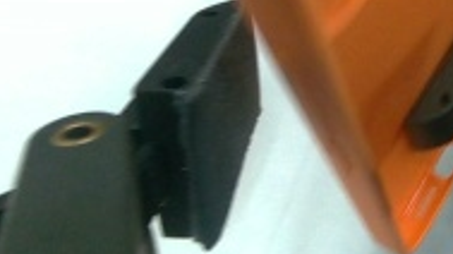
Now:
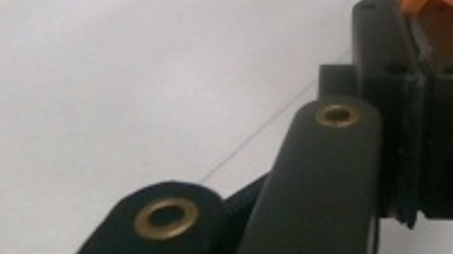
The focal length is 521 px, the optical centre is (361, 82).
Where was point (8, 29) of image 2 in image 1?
out of view
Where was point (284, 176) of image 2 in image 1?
on the gripper
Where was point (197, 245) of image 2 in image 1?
on the gripper
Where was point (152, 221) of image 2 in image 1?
on the gripper
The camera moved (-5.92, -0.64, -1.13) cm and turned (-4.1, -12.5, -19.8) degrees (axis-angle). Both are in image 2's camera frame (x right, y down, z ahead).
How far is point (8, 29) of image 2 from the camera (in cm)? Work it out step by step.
In image 1: out of view, so can't triangulate
Depth ≈ 21.5 cm
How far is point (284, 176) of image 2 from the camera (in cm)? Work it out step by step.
In image 1: it moves with the camera, so can't triangulate
Depth ≈ 6.6 cm
